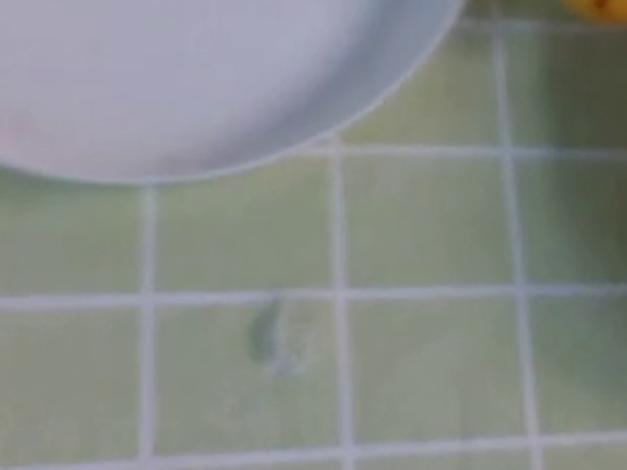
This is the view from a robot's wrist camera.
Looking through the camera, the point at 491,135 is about 0.334 m away.
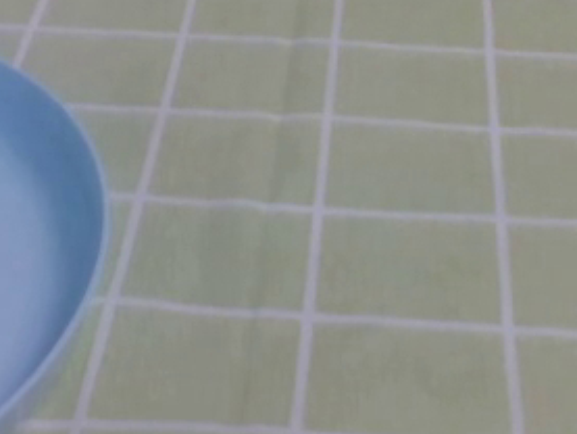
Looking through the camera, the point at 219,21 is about 0.420 m away.
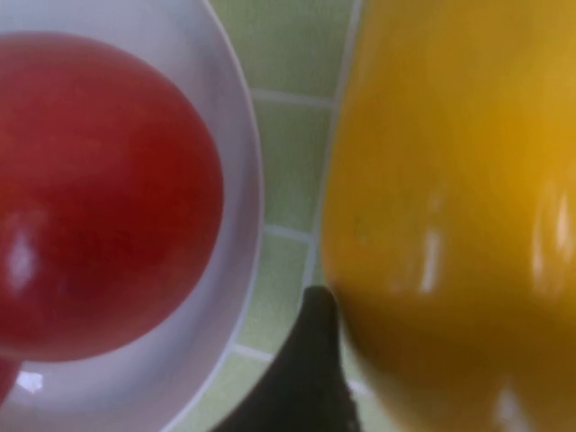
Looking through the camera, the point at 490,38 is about 0.092 m away.
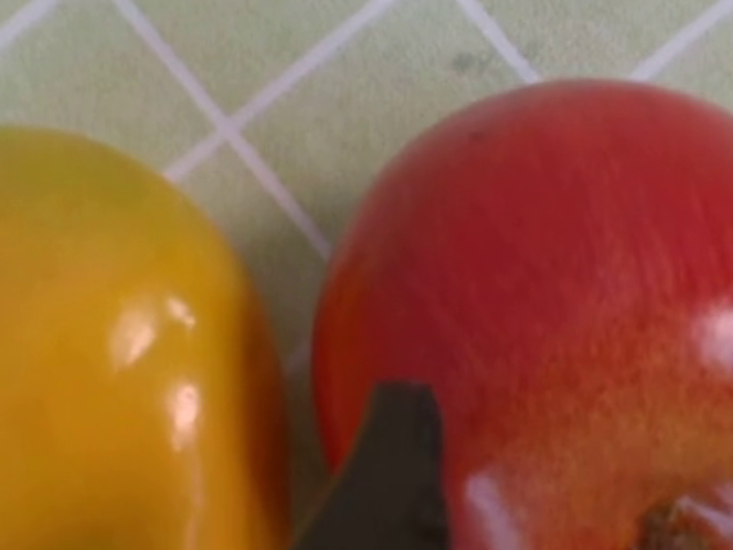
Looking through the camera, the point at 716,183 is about 0.138 m away.
